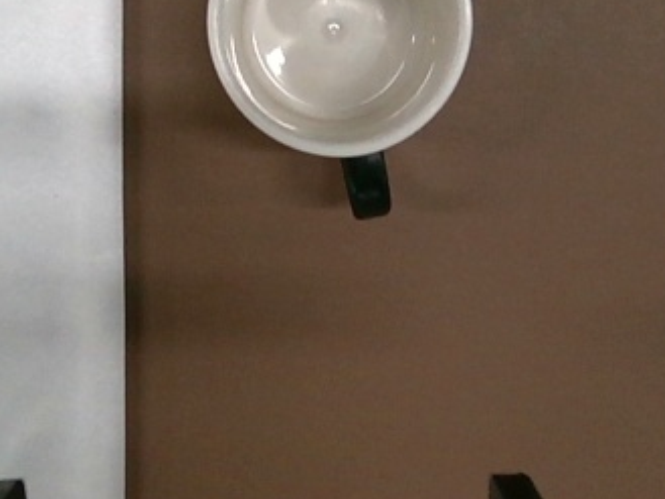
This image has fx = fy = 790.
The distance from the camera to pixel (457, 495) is 41.7 cm.
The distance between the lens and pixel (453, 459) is 41.2 cm.
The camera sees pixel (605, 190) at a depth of 37.9 cm.
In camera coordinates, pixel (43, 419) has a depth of 40.0 cm.
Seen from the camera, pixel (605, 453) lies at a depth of 41.3 cm.
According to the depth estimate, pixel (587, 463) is 41.4 cm from the camera.
